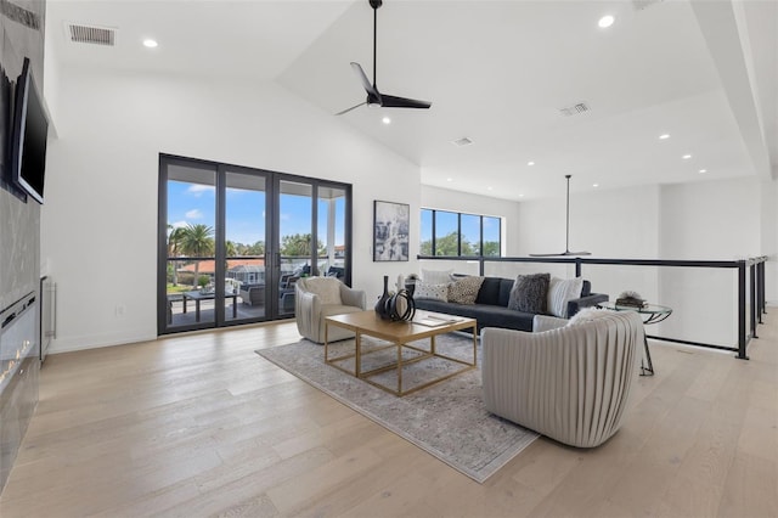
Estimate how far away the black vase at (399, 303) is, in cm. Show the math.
Edges: (401, 290), (401, 321)
Real size: about 30.0 cm
Size in pixels = 321 - 290 = 31 px
Focal length: about 360 px
Distance = focal length * real size / size in pixels = 360 * 30.0 / 31 = 348.4 cm
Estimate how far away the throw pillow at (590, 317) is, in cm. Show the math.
Edges: (568, 321), (613, 312)
Real size: about 27.3 cm
Size in pixels = sqrt((613 - 568)^2 + (321 - 312)^2) = 46 px
Distance = focal length * real size / size in pixels = 360 * 27.3 / 46 = 213.7 cm
